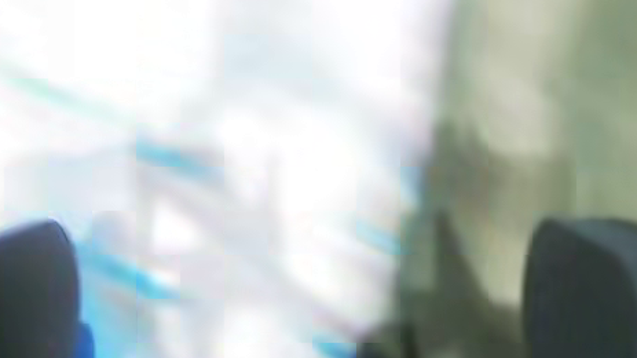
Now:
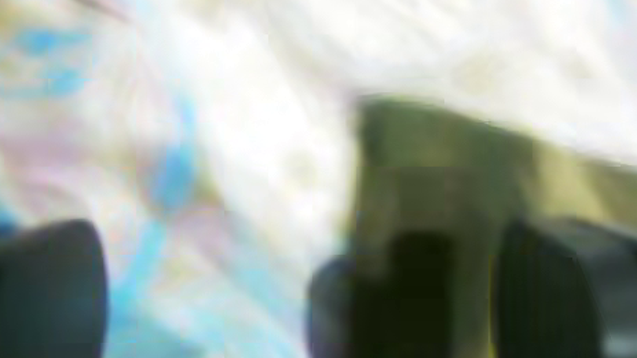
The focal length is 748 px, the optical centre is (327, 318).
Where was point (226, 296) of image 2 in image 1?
[324, 67]
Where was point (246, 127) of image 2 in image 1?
out of view
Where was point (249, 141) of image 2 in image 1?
out of view
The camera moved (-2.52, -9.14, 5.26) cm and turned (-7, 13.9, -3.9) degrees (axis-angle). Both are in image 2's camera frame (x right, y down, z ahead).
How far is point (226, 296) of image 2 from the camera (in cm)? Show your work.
Match in image 1: (324, 67)
Lens distortion: small
Corrected for the turn = (324, 67) rotated by (7, -13.9, 3.9) degrees = (156, -55)
Parallax in y = -55 - 296 = -351 px
Pixels from centre = -55 - 318 = -373 px
Depth = (focal length * move down - pixels from centre * move ahead) / parallax = (748 * (-9.14) - (-373) * 5.26) / (-351) = (-6836.72 - (-1961.98)) / (-351) = -4874.74 / (-351) = 13.9 cm
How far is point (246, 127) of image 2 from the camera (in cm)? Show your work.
Match in image 1: out of view, so can't triangulate
Estimated depth ≈ 13.9 cm
